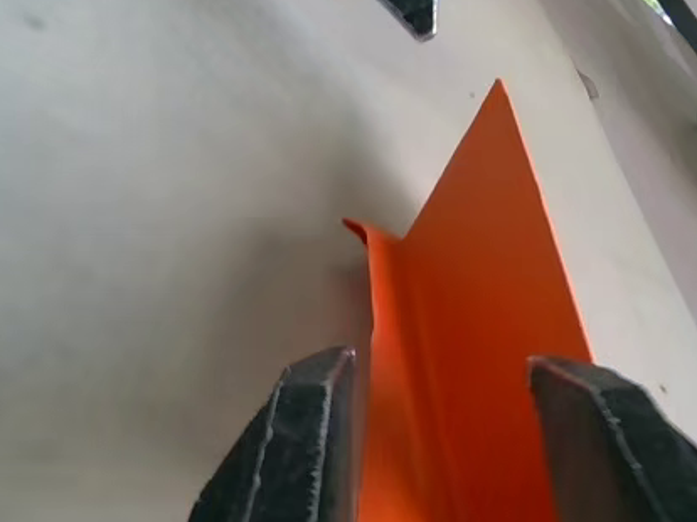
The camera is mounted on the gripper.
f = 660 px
Range to the point at (172, 179), in mm? Number only.
Answer:
145
The point at (684, 325) and the point at (522, 189): distance, in mm? Number only.
Answer:
172
camera distance: the point at (17, 369) less than the point at (684, 325)?
Answer:
yes
Compute the depth of the point at (431, 236) in camera coordinates. [mm] Number only.
Answer:
165
What's the distance from my viewpoint to the point at (615, 71), in mm? Number only.
Answer:
472
Length of the straight line joining the point at (431, 236) and the point at (172, 179), in mm? Number only.
Answer:
63
Give me the depth of the point at (26, 37). [mm] Number only.
Answer:
145
